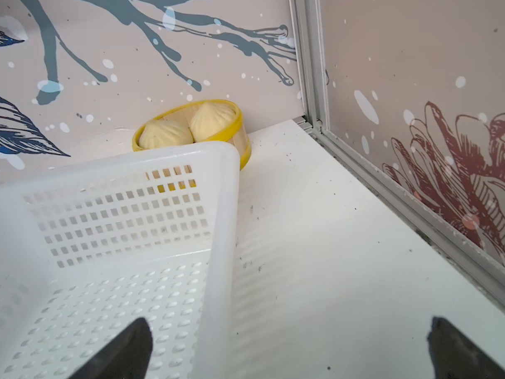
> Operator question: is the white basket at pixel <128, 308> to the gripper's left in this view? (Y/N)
Y
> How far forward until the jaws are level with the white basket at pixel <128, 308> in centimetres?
11.3 cm
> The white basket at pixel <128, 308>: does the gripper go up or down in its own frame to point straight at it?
down
